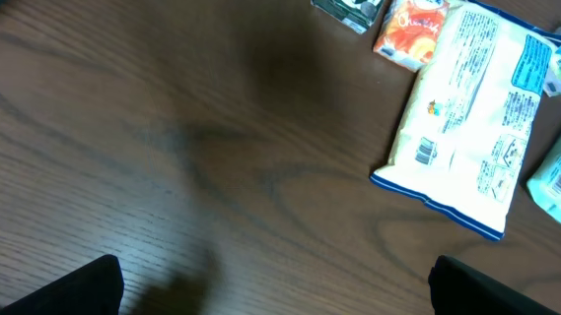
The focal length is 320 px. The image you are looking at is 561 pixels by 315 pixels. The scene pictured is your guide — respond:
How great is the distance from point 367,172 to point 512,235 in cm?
19.4

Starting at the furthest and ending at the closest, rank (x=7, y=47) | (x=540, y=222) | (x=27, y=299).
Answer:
(x=540, y=222), (x=7, y=47), (x=27, y=299)

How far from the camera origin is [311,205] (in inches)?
11.69

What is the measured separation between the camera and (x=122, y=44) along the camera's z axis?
262 mm

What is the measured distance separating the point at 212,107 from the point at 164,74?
0.049 meters

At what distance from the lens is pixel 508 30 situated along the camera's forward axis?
0.316 metres

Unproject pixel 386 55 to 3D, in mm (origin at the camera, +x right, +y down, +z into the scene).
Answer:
(106, -102, 322)

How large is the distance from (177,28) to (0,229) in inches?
8.25

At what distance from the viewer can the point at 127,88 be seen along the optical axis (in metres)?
0.261

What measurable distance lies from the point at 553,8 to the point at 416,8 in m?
0.235

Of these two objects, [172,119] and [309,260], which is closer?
[172,119]

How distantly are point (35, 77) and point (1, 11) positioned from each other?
5.5cm

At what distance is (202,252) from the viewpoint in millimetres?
267

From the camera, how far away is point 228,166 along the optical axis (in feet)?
0.913

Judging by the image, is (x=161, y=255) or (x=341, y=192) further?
(x=341, y=192)

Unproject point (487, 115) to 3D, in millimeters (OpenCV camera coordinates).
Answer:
(194, -39, 303)

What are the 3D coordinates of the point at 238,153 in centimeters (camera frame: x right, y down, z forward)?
(-3.8, -0.4, 28.2)

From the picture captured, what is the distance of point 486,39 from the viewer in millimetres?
313

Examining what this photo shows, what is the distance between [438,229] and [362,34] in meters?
0.215

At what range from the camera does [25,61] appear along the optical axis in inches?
9.52

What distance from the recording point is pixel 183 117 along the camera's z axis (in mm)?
271

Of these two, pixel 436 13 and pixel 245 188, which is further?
pixel 436 13

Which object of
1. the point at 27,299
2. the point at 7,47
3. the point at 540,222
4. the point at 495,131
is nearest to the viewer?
the point at 27,299
